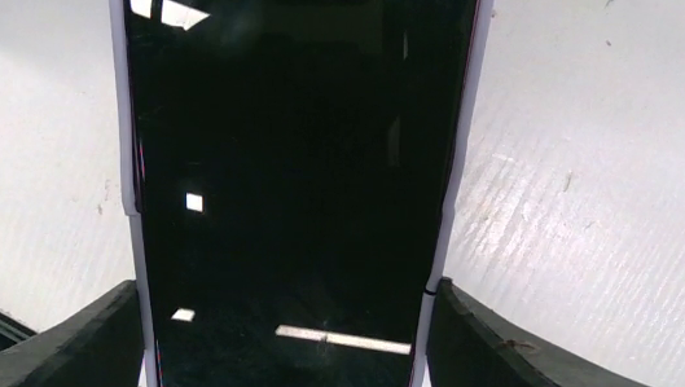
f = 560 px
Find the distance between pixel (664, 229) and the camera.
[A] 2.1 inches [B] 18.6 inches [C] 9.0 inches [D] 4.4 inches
C
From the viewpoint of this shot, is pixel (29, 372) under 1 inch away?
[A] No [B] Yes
A
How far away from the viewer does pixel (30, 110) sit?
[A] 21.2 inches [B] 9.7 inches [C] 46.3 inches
B
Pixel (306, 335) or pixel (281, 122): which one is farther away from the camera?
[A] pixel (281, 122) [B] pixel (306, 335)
B
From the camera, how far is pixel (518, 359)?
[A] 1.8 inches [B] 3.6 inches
B
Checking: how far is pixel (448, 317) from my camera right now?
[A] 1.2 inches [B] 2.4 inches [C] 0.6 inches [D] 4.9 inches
D
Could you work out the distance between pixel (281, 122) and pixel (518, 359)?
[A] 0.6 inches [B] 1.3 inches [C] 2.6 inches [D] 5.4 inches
C
